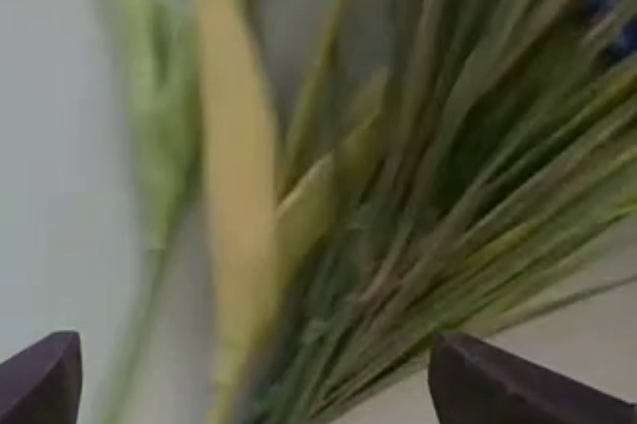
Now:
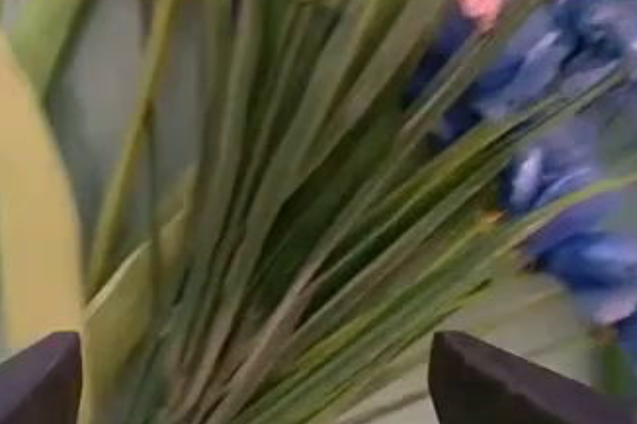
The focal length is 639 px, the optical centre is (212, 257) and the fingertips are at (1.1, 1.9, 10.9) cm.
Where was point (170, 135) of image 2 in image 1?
[354, 53]
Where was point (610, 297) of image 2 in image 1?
out of view
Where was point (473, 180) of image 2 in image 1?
out of view
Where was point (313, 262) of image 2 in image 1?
[488, 167]
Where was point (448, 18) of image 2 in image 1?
out of view
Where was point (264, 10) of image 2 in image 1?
out of view
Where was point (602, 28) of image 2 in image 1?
out of view
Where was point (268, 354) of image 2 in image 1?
[441, 253]
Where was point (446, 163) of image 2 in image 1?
[624, 71]
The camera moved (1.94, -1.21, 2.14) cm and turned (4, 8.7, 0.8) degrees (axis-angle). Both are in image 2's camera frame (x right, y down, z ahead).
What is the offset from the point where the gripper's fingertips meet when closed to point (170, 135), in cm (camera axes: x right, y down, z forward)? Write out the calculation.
Same point in image 1: (354, 53)
Lens distortion: small
Corrected for the turn = (354, 53) rotated by (-4, -8.7, -0.8) degrees = (251, 104)
Shift in x = 251 - 170 = 81 px
Pixels from centre = 251 - 212 = 39 px
Depth = (focal length × move right - pixels from centre × move ahead) / shift = (639 × 1.94 - 39 × 2.14) / 81 = (1239.66 - 83.46) / 81 = 1156.2 / 81 = 14.3 cm
Right of the camera = (x - centre x) × depth / focal length = (170 - 212) × 14.3 / 639 = -0.9 cm
Down from the camera = (y - centre y) × depth / focal length = (135 - 257) × 14.3 / 639 = -2.7 cm
Offset = (right, down, depth) - fingertips = (-0.9, -2.7, 14.3) - (1.1, 1.9, 10.9) = (-2.0, -4.6, 3.4) cm
Between the fingers? no
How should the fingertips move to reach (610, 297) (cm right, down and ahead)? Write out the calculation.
Same point in image 1: out of view, so can't triangulate
Depth ≈ 13.1 cm
Right of the camera = (x - centre x) × depth / focal length = (610 - 212) × 13.1 / 639 = 8.2 cm
Down from the camera = (y - centre y) × depth / focal length = (297 - 257) × 13.1 / 639 = 0.8 cm
Offset = (right, down, depth) - fingertips = (8.2, 0.8, 13.1) - (1.1, 1.9, 10.9) = (7.1, -1.1, 2.2) cm
Between the fingers? no
